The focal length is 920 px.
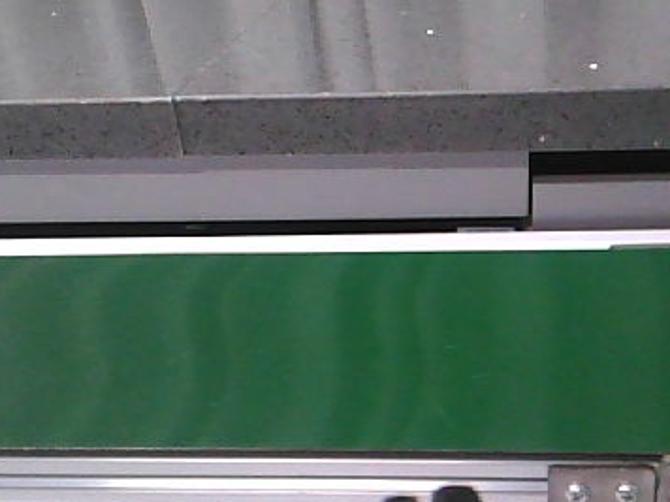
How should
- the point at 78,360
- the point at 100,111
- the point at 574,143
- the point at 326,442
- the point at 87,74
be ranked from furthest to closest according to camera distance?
the point at 87,74
the point at 100,111
the point at 574,143
the point at 78,360
the point at 326,442

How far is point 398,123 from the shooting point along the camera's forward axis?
1.900 ft

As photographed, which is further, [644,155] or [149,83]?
[149,83]

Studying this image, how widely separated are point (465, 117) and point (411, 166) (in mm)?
54

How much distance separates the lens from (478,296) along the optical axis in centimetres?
38.5

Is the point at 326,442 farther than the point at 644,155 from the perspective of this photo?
No

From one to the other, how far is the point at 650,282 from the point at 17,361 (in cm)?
25.6

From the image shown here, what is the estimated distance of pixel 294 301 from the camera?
0.395 meters

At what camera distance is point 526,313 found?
368mm

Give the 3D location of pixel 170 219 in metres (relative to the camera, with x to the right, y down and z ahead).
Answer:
(-0.112, -0.021, 0.653)

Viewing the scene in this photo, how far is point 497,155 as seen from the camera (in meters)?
0.593

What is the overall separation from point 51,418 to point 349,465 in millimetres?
109

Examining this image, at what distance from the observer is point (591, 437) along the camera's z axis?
11.43 inches

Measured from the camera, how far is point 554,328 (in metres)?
0.356

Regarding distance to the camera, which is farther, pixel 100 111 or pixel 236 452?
pixel 100 111

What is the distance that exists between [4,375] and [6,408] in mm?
25

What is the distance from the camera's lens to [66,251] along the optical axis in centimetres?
63.9

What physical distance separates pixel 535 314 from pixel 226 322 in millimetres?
126

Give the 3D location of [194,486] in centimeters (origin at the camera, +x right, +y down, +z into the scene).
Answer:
(-4.7, 7.9, 31.3)

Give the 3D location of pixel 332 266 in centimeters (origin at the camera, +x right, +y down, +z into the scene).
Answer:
(-0.1, 0.7, 42.3)

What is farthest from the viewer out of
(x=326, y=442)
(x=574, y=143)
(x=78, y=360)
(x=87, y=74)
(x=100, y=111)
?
(x=87, y=74)

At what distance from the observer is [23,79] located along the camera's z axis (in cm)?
66.9

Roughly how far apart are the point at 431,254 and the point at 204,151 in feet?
0.774
